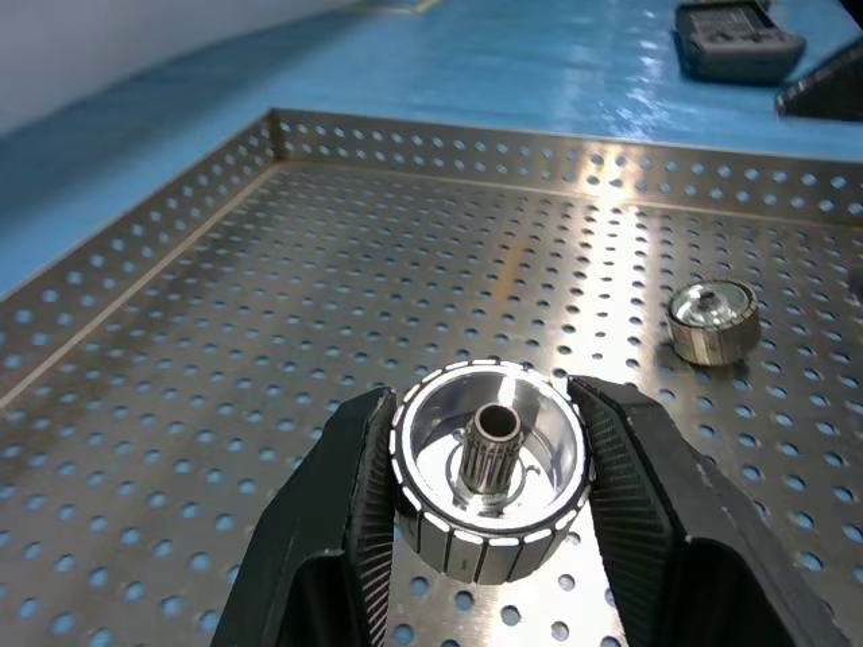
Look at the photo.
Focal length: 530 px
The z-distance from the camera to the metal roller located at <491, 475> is 8.5 centimeters.
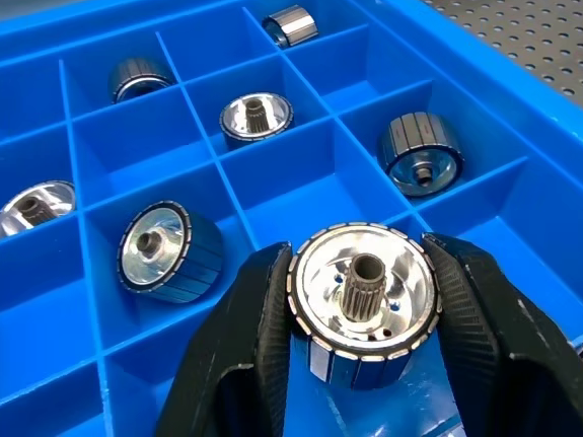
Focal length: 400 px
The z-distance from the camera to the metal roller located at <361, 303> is 8.9 centimeters.
